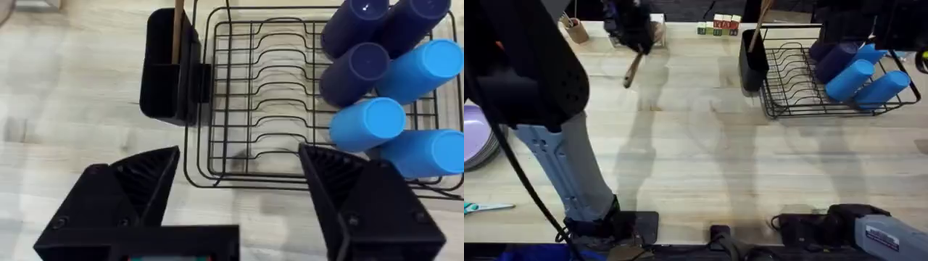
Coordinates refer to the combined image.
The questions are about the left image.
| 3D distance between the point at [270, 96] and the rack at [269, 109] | 0.9 in |
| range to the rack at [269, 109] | 18.3 in |
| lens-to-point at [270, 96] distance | 18.4 in |
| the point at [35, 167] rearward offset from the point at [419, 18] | 5.7 in |
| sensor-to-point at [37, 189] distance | 18.8 in |
